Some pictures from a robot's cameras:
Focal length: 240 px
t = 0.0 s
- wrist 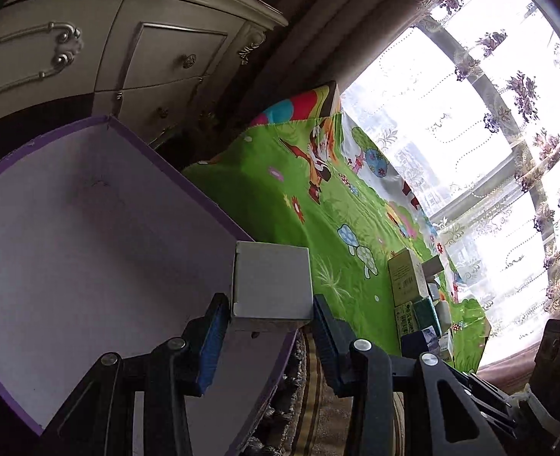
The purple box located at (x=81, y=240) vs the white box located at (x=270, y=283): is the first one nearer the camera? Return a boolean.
false

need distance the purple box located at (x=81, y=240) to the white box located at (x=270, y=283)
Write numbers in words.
twenty-five centimetres

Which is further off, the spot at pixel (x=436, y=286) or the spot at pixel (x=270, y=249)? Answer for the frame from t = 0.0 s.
the spot at pixel (x=436, y=286)

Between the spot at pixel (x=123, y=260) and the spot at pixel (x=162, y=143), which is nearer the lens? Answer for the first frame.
the spot at pixel (x=123, y=260)

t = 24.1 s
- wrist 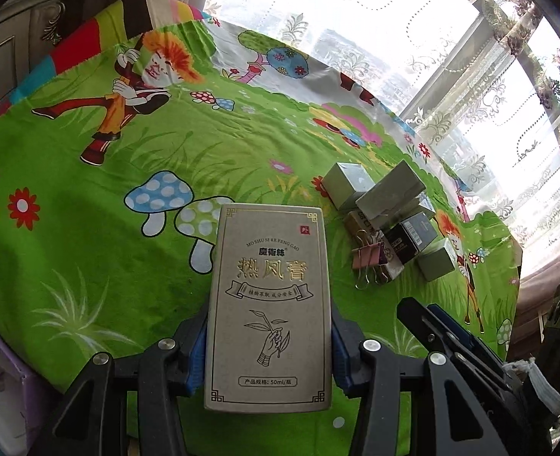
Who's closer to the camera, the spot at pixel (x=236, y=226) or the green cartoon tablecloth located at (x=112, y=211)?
the spot at pixel (x=236, y=226)

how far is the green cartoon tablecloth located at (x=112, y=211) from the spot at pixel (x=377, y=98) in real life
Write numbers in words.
fifty-nine centimetres

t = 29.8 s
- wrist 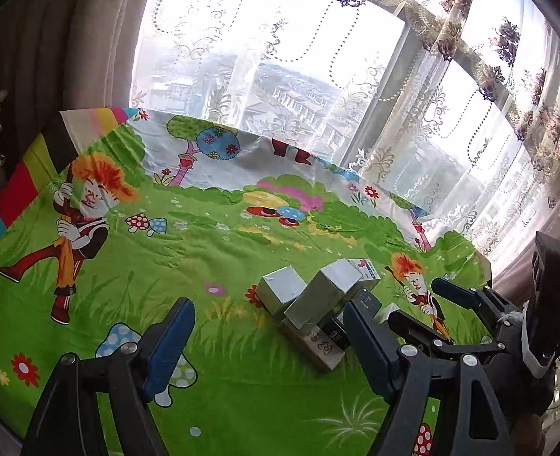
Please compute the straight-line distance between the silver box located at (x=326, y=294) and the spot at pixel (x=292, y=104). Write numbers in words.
forty-seven centimetres

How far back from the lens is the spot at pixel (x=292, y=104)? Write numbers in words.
fifty-one centimetres

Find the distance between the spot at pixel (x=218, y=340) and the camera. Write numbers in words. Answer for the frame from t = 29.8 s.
twenty-two centimetres

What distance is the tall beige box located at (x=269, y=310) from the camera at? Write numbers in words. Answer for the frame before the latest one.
nine centimetres

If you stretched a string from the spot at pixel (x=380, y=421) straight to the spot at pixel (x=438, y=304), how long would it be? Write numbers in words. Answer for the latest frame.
thirty-one centimetres

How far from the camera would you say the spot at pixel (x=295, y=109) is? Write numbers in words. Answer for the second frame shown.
thirty-six centimetres

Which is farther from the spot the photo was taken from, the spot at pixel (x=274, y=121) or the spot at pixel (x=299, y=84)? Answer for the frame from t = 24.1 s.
the spot at pixel (x=299, y=84)

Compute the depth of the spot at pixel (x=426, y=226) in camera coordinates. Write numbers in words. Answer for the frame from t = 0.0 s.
seventy-two centimetres

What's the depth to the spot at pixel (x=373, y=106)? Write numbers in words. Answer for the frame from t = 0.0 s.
sixty-five centimetres

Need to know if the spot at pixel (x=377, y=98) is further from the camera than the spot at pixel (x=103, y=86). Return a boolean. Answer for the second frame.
true

